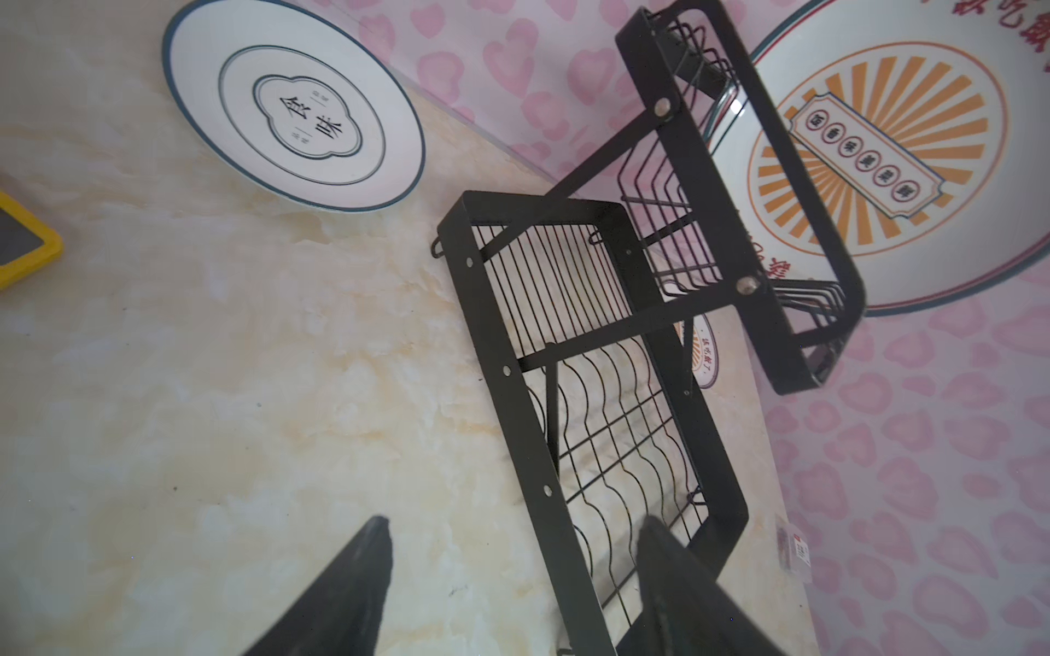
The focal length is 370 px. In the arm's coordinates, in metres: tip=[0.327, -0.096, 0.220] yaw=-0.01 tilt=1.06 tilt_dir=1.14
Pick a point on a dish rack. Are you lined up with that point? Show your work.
Dish rack: pixel (581, 281)
Going straight down, the gripper lands at: (319, 529)
Error right in the image ≈ 0.257 m
Error up in the image ≈ 0.269 m
Image right, in the arm's axes = (cos(yaw), sin(yaw)) = (cos(-0.01), sin(-0.01)) = (1.000, -0.010)
Image up, in the arm's axes = (-sin(yaw), cos(yaw)) = (0.010, 1.000)
Move = error right × image right + error up × image up = 0.257 × (1.000, -0.010) + 0.269 × (0.010, 1.000) = (0.260, 0.266) m
Target = tip + move = (0.327, -0.096) + (0.260, 0.266) = (0.587, 0.170) m
Length of the move = √(0.260² + 0.266²) = 0.372 m
Lined up (within 0.02 m)? 0.372 ≥ 0.02, so no
